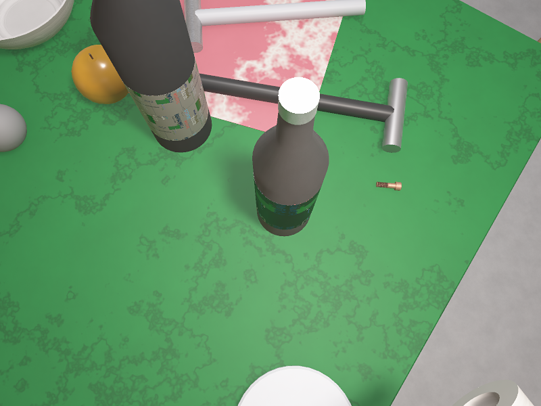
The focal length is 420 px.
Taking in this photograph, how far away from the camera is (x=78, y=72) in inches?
22.57

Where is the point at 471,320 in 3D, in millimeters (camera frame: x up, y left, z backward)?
(-371, -634, -1325)

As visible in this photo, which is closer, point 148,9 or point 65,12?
point 148,9

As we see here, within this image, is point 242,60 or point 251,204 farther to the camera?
point 242,60

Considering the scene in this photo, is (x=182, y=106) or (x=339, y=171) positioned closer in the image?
(x=182, y=106)

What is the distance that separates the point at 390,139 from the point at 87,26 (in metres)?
0.514

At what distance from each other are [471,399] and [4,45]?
0.706 metres

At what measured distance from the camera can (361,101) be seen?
616mm

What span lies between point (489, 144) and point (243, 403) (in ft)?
1.644

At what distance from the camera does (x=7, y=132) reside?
22.35 inches

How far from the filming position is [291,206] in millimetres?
442

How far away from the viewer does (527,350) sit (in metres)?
1.300

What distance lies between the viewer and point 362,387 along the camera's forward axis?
0.525 m

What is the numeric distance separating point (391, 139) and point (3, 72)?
602 millimetres

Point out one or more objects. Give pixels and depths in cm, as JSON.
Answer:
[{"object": "bottle", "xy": [290, 161], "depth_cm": 36.9}, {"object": "hammer", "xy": [328, 103], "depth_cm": 61.3}, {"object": "bolt", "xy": [391, 185], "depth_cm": 59.3}]

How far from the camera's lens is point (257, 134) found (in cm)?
62.6

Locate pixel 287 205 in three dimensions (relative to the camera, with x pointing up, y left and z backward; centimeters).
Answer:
(-0.2, -1.8, -43.7)

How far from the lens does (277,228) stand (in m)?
0.541
